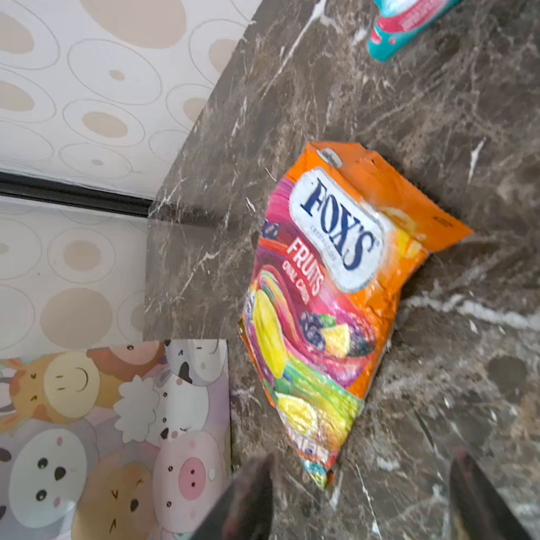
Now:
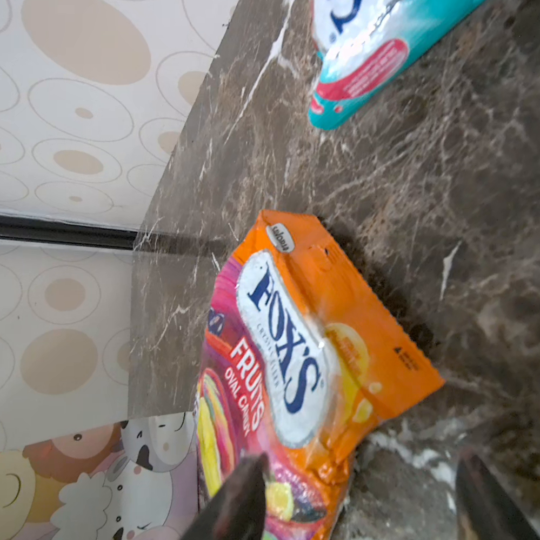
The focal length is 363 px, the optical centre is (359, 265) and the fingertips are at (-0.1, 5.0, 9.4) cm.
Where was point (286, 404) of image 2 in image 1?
[345, 266]
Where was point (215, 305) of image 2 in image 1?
[270, 217]
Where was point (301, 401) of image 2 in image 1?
[359, 261]
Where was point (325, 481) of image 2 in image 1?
[378, 315]
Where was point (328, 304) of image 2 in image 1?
[377, 195]
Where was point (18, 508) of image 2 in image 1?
[88, 394]
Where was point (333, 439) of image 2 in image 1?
[387, 278]
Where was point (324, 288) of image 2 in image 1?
[373, 185]
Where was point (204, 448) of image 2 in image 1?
[263, 326]
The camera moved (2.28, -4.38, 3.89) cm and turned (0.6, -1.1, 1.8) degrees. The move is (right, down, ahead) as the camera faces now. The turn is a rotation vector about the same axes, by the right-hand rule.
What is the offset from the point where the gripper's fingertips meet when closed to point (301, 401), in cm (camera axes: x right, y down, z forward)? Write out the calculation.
In image 1: (359, 261)
Lens distortion: small
With the camera's turn undone = (359, 261) rotated by (-0.6, 1.1, -1.8) degrees = (366, 265)
Disparity in y = 265 - 401 = -136 px
Pixels from centre = 265 - 265 = 0 px
Depth = (focal length · move down - pixels from centre · move ahead) / disparity = (363 · (-4.38) - 0 · 3.89) / (-136) = (-1589.94 - 0) / (-136) = -1589.94 / (-136) = 11.7 cm
Right of the camera ≈ -1.9 cm
Down from the camera ≈ 4.1 cm
Offset = (right, down, depth) - fingertips = (-1.9, 4.1, 11.7) - (-0.1, 5.0, 9.4) = (-1.8, -0.9, 2.3) cm
Would closing now pinch that exact spot? no
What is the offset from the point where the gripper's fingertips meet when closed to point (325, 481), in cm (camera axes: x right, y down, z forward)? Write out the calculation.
In image 1: (378, 315)
Lens distortion: small
With the camera's turn undone = (378, 315) rotated by (-0.6, 1.1, -1.8) degrees = (387, 318)
Disparity in y = 318 - 481 = -163 px
Pixels from centre = 318 - 265 = 53 px
Depth = (focal length · move down - pixels from centre · move ahead) / disparity = (363 · (-4.38) - 53 · 3.89) / (-163) = (-1589.94 - 206.17) / (-163) = -1796.11 / (-163) = 11.0 cm
Right of the camera ≈ -1.1 cm
Down from the camera ≈ 6.1 cm
Offset = (right, down, depth) - fingertips = (-1.1, 6.1, 11.0) - (-0.1, 5.0, 9.4) = (-1.0, 1.1, 1.6) cm
Would closing now pinch that exact spot? maybe
